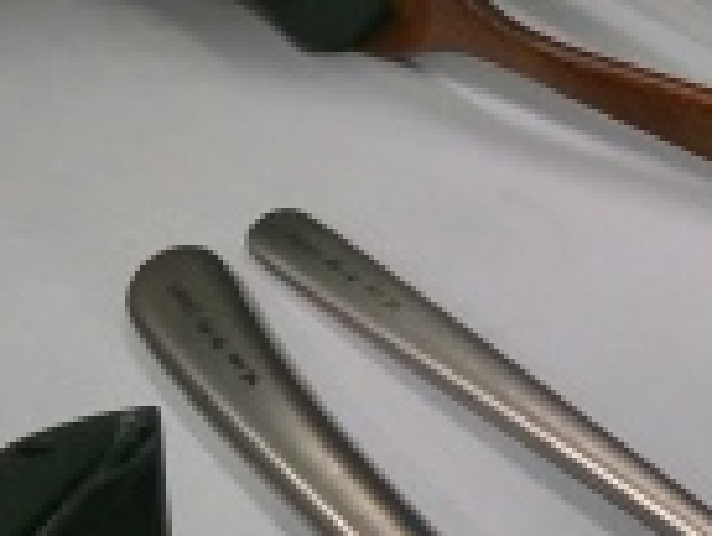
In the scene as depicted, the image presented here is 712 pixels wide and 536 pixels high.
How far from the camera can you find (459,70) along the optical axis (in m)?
0.234

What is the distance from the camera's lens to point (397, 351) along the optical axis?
0.180 metres

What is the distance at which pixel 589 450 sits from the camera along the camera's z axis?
15.8cm

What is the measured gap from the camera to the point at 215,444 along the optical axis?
0.578 feet

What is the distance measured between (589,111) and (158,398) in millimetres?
97

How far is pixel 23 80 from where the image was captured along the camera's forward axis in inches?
10.22

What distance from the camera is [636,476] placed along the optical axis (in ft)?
0.504

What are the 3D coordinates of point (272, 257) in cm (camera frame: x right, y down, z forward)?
(-1.3, -0.1, 20.1)

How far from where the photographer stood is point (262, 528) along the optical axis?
0.163 metres

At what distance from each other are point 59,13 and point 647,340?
0.167m

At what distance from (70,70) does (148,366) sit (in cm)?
9.4

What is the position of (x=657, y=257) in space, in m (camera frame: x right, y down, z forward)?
(0.051, -0.002, 0.187)

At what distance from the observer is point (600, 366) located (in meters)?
0.172

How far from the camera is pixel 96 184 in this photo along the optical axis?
0.749 feet

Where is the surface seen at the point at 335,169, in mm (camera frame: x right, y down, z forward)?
(-3, -18, 219)

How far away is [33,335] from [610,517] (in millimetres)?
104
